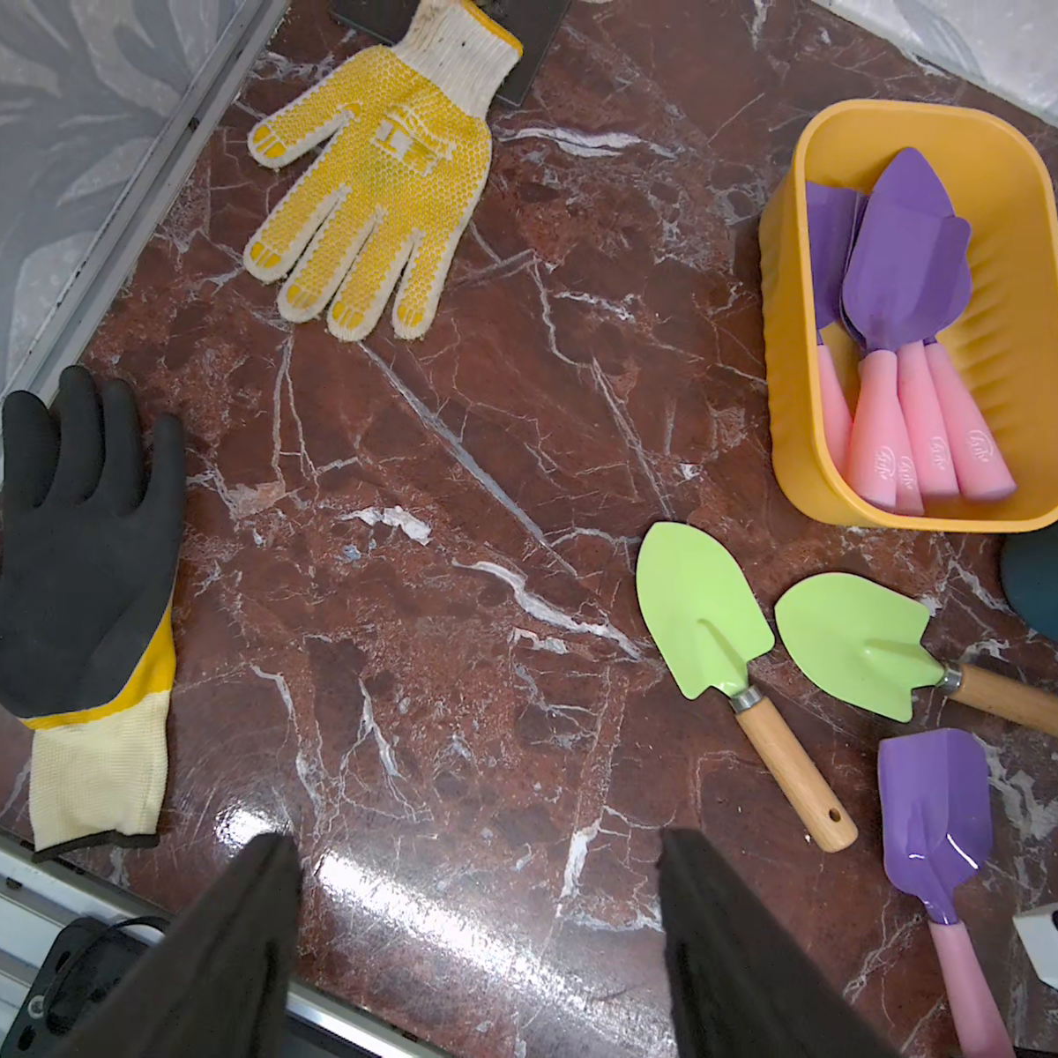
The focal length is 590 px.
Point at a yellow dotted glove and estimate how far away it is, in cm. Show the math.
Location: (376, 211)
Opposite edges: (268, 117), (477, 197)
Size in pixels = sqrt((477 - 268)^2 + (197 - 117)^2) = 224 px
Real size: about 14.5 cm
Distance from the camera = focal length * real size / size in pixels = 590 * 14.5 / 224 = 38.2 cm
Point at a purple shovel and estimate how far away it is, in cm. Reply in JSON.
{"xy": [934, 773], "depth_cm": 34.1}
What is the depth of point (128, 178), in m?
0.422
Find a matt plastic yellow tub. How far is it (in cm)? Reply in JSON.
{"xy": [1010, 346], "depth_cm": 37.4}
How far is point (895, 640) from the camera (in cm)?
37.4
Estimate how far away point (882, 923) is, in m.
0.353
